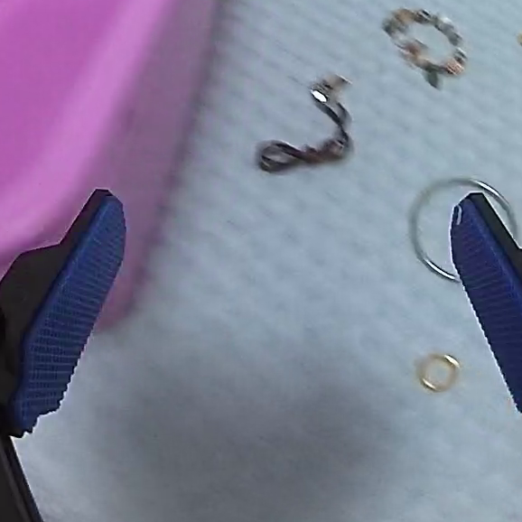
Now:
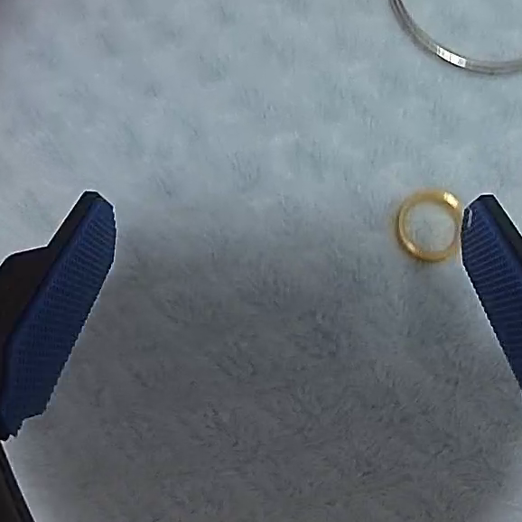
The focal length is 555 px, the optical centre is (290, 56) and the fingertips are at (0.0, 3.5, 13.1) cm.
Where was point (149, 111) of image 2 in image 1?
[281, 319]
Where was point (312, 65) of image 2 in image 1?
[372, 287]
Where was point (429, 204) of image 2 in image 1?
[438, 360]
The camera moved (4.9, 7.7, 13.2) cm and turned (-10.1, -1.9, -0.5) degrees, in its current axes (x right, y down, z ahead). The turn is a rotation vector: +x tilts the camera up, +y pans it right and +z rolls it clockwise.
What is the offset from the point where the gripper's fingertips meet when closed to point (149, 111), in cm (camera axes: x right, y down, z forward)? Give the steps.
In image 1: (281, 319)
Lens distortion: large, but it mostly cancels out here
Without the rotation = (281, 319) rotated by (10.1, 1.9, 0.5) degrees = (298, 207)
Disparity in x = 298 - 149 = 149 px
Pixels from centre = 298 - 290 = 8 px
Depth = (focal length · move right - pixels from centre · move ahead) / disparity = (555 · 4.9 - 8 · 13.2) / 149 = (2719.5 - 105.6) / 149 = 2613.9 / 149 = 17.5 cm
Right of the camera ≈ -4.6 cm
Down from the camera ≈ 1.8 cm
Offset = (right, down, depth) - fingertips = (-4.6, 1.8, 17.5) - (0.0, 3.5, 13.1) = (-4.6, -1.7, 4.4) cm
Between the fingers? no
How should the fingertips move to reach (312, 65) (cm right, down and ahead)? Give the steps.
In image 1: (372, 287)
Lens distortion: too large to triangulate
Estimated depth ≈ 18.4 cm
Right of the camera = (x - centre x) · depth / focal length = (312 - 290) · 18.4 / 555 = 0.7 cm
Down from the camera = (y - centre y) · depth / focal length = (65 - 56) · 18.4 / 555 = 0.3 cm
Offset = (right, down, depth) - fingertips = (0.7, 0.3, 18.4) - (0.0, 3.5, 13.1) = (0.7, -3.2, 5.3) cm
Between the fingers? no
